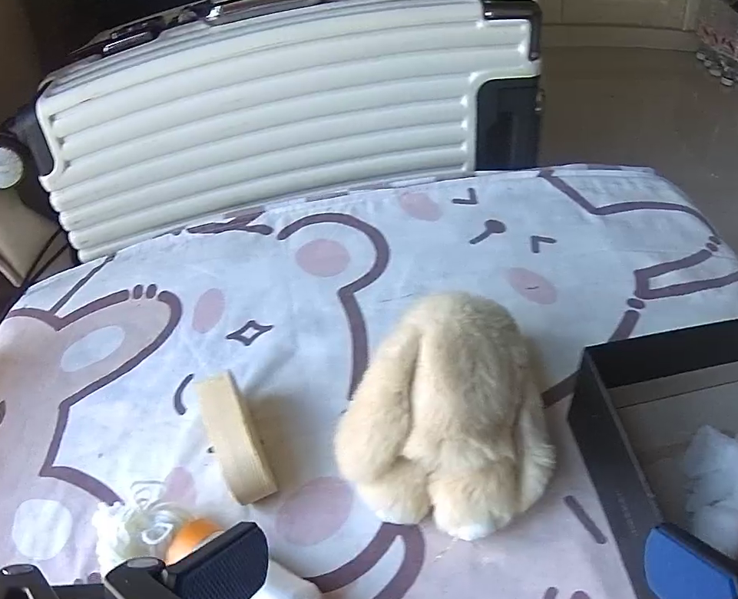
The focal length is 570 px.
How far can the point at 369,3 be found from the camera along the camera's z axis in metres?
0.468

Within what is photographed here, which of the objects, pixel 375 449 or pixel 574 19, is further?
pixel 574 19

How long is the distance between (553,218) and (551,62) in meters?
0.922

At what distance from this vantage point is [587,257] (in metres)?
0.465

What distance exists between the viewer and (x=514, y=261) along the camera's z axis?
18.51 inches

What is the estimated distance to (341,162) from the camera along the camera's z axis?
54.6 centimetres

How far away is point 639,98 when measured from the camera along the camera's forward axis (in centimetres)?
108.8

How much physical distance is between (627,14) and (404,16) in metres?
1.112

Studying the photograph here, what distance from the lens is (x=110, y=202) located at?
0.529 metres

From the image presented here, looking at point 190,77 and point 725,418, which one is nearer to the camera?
point 725,418

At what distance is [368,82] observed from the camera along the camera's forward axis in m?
0.493

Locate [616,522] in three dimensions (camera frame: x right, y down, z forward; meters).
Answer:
(0.137, 0.123, 0.280)

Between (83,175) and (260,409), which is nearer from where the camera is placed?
(260,409)

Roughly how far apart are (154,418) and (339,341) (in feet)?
0.499

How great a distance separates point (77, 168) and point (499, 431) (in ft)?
1.488

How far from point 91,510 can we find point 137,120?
33.1 centimetres

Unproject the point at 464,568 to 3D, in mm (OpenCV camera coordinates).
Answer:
(51, 149, 290)

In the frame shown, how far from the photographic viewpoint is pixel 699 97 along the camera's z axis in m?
1.100

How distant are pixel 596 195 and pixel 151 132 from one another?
42.3cm

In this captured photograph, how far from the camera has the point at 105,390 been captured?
434 mm

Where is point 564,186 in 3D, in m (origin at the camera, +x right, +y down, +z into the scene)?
(0.186, -0.115, 0.532)

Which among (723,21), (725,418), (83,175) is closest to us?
(725,418)

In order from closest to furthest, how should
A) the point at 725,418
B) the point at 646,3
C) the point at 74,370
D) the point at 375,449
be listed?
1. the point at 375,449
2. the point at 725,418
3. the point at 74,370
4. the point at 646,3
